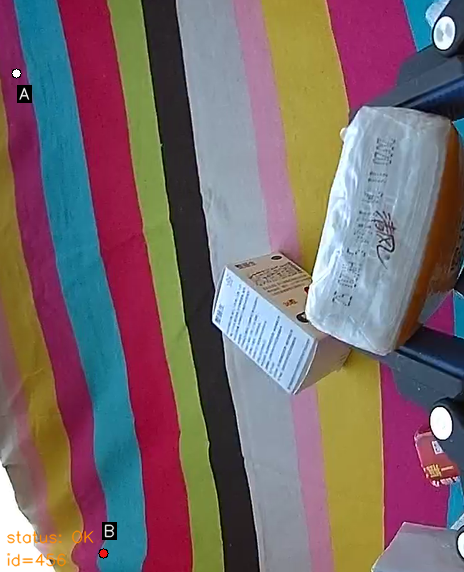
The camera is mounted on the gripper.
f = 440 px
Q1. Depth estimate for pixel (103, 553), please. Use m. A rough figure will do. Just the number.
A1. 0.46

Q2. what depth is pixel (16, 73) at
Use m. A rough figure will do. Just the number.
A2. 0.40

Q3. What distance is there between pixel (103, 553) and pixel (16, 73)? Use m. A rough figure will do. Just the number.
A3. 0.57

